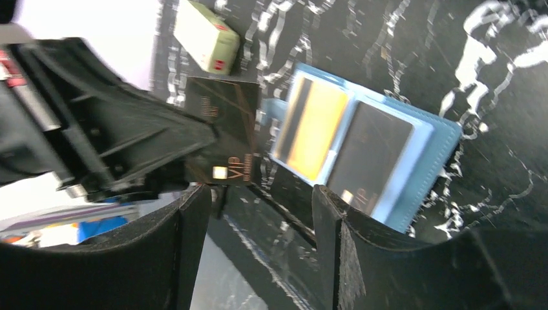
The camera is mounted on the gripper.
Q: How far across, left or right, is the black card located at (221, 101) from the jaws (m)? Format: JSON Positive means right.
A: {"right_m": -0.029}
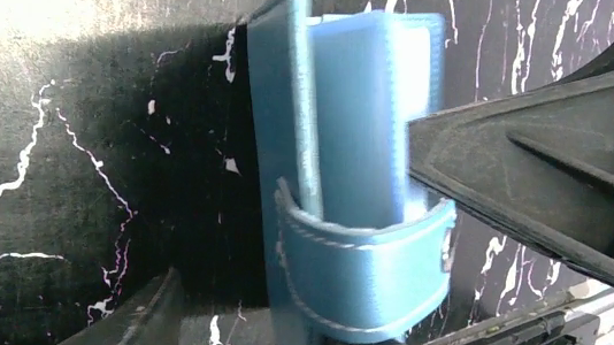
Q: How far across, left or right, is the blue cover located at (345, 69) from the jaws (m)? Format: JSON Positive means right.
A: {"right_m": 0.024}
